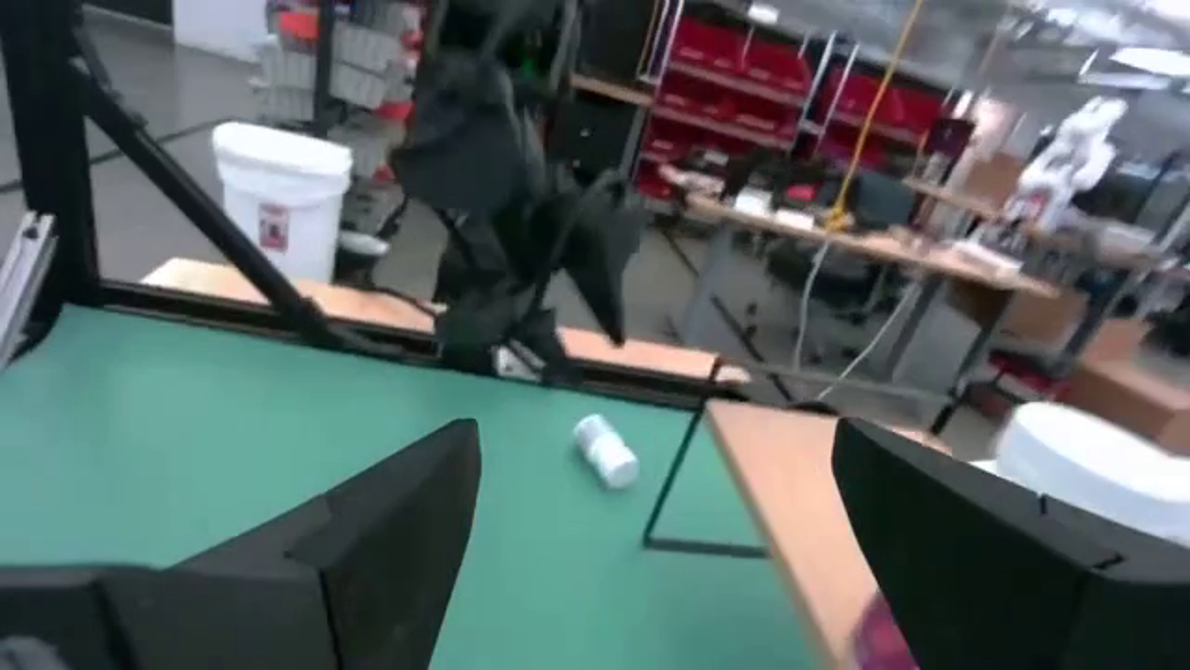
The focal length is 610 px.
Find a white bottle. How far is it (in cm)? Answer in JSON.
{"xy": [605, 449], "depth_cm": 54.7}
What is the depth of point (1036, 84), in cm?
438.6
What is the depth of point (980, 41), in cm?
436.4
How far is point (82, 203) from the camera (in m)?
0.506
